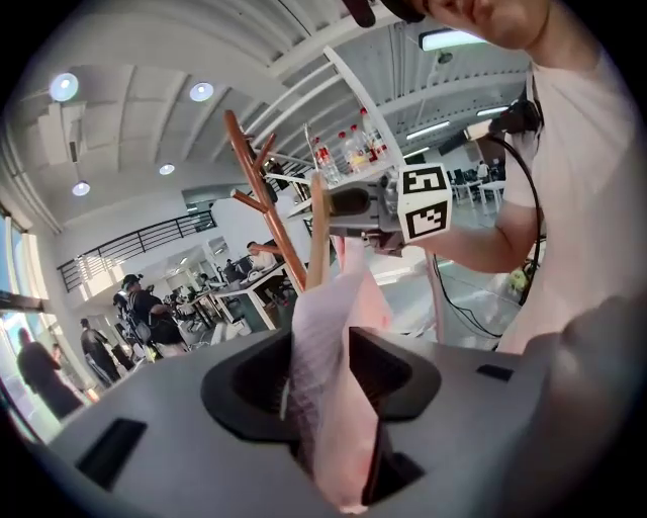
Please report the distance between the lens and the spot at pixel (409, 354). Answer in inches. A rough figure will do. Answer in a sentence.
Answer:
That's 2 in.
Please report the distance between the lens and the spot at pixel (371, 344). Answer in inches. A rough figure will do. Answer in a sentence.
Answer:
That's 3 in.
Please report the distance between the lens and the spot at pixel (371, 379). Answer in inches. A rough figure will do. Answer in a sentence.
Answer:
That's 3 in.
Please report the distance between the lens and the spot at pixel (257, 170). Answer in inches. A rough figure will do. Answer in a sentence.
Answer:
That's 12 in.
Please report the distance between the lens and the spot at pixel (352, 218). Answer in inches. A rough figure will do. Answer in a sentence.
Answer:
That's 7 in.
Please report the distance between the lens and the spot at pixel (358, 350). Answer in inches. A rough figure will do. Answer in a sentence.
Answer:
That's 3 in.
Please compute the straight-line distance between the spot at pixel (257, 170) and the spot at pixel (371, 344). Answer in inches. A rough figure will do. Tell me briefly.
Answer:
About 15 in, straight-line.
